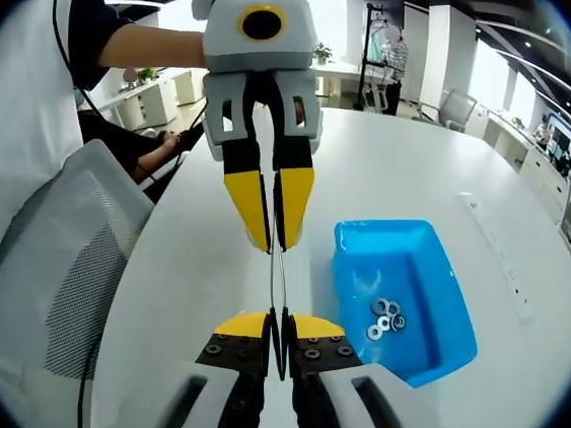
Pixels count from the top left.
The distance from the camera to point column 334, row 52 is 3.02 m.
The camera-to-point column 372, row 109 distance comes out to 2.08 m.
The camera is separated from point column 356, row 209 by 0.30 m.
